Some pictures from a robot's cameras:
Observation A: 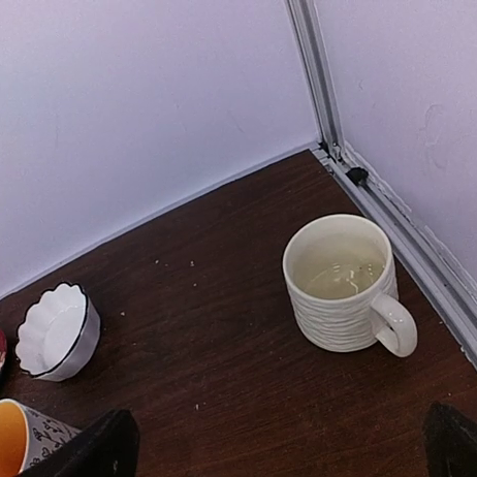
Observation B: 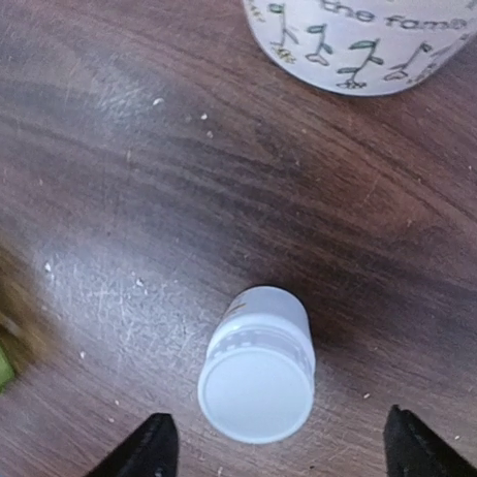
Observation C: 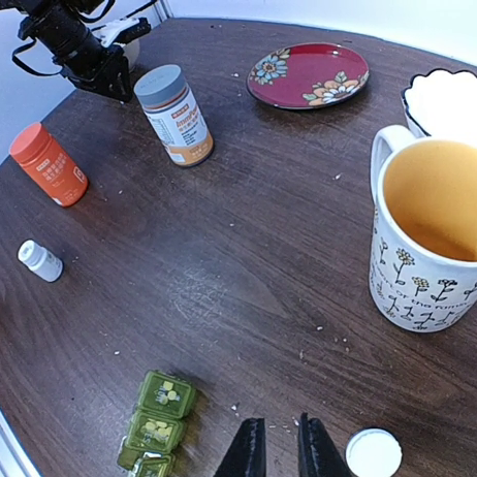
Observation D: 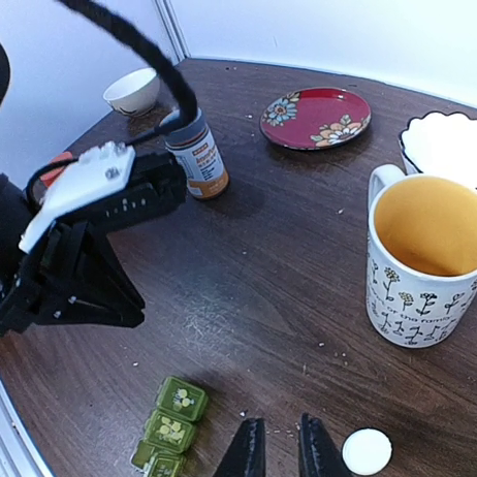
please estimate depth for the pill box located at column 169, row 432 Around 255 millimetres.
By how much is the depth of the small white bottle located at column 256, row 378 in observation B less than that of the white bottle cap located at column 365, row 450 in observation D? 107 millimetres.
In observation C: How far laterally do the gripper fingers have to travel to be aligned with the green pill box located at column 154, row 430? Left 84 millimetres.
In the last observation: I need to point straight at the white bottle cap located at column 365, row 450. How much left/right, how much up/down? Right 54 millimetres, down 104 millimetres.
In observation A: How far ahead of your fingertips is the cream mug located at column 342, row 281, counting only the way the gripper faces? Around 235 millimetres.
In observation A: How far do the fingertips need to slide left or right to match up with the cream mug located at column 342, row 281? Right 63 millimetres.
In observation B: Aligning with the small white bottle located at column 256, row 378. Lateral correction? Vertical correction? Left 6 millimetres, up 26 millimetres.
